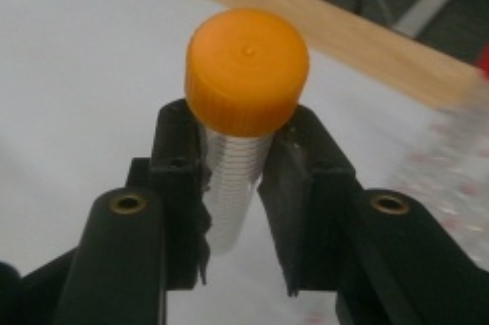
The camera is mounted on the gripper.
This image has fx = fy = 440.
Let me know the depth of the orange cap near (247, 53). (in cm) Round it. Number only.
6
